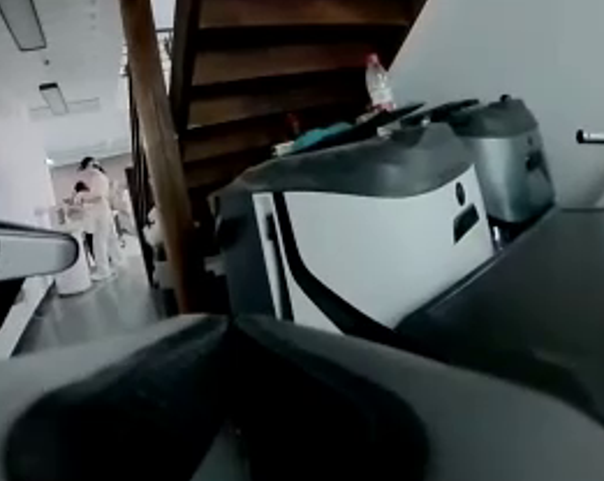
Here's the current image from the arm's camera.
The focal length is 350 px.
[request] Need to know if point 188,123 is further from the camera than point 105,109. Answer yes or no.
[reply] No.
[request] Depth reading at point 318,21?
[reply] 1.36 meters.
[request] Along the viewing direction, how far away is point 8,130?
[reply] 2.79 meters.
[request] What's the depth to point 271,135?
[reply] 2.06 meters.
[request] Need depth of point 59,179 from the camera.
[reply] 4.60 meters.
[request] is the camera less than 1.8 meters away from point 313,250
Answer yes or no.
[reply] Yes.
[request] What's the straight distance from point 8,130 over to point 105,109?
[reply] 1.79 meters.
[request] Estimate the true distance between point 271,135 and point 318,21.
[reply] 0.82 meters.
